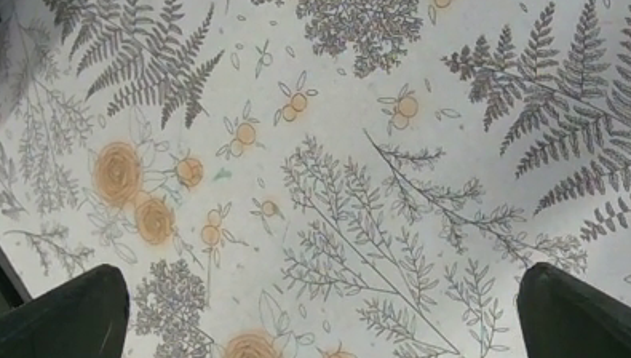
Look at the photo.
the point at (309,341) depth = 14.1 inches
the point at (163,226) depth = 16.0 inches
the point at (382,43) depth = 13.4 inches
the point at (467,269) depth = 12.5 inches
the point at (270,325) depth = 14.6 inches
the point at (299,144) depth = 14.3 inches
